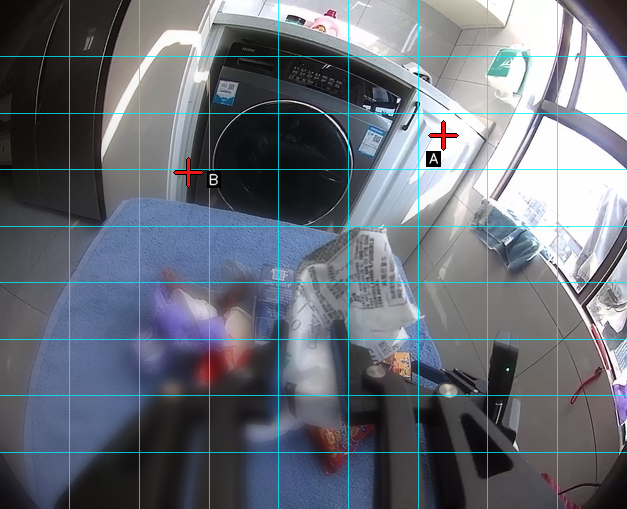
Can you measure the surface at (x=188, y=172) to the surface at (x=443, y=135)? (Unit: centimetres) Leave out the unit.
99.2
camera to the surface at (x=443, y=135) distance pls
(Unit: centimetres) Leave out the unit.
73.1
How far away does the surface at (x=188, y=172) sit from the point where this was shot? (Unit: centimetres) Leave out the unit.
78.1
